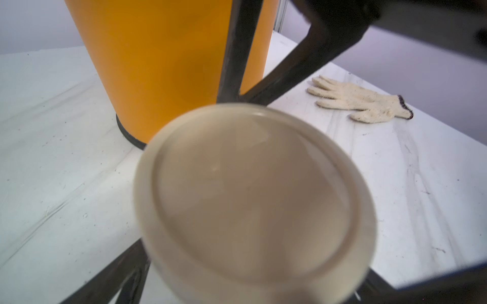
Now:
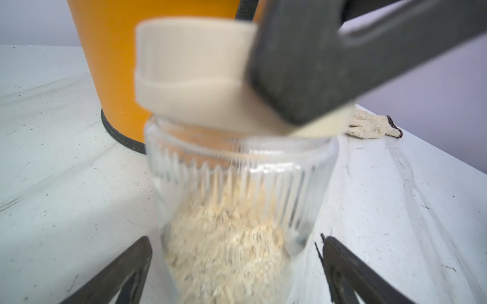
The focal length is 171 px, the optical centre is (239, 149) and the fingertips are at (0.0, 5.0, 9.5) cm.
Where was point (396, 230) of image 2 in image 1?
[392, 216]
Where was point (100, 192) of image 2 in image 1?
[126, 194]
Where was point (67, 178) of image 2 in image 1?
[97, 183]
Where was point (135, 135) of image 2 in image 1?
[148, 140]
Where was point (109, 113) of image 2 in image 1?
[123, 117]
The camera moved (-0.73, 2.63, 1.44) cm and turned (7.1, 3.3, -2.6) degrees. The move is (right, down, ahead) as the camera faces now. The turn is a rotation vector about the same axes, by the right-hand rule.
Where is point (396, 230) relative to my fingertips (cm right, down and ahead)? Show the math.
In image 1: (392, 216)
Lens distortion: small
Without the rotation = (392, 216) rotated by (-7.1, -3.3, 2.6) degrees = (380, 245)
Disparity in x = 380 - 396 = -16 px
Pixels from centre = 380 - 239 = 141 px
Depth = (focal length * move right - pixels from centre * move ahead) / disparity = (171 * (-0.73) - 141 * 1.44) / (-16) = (-124.83 - 203.04) / (-16) = -327.87 / (-16) = 20.5 cm
Right of the camera ≈ 18.8 cm
Down from the camera ≈ 9.1 cm
Offset = (right, down, depth) - fingertips = (18.8, 9.1, 20.5) - (0.0, 5.0, 9.5) = (18.8, 4.1, 11.0) cm
Between the fingers? no
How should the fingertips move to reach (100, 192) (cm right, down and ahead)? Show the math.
In image 1: (126, 194)
Lens distortion: small
Without the rotation = (126, 194) rotated by (-7.1, -3.3, 2.6) degrees = (104, 214)
Disparity in y = 214 - 192 = 22 px
Pixels from centre = 214 - 149 = 65 px
Depth = (focal length * move down - pixels from centre * move ahead) / disparity = (171 * 2.63 - 65 * 1.44) / 22 = (449.73 - 93.6) / 22 = 356.13 / 22 = 16.2 cm
Right of the camera ≈ -13.2 cm
Down from the camera ≈ 3.8 cm
Offset = (right, down, depth) - fingertips = (-13.2, 3.8, 16.2) - (0.0, 5.0, 9.5) = (-13.2, -1.2, 6.7) cm
Between the fingers? no
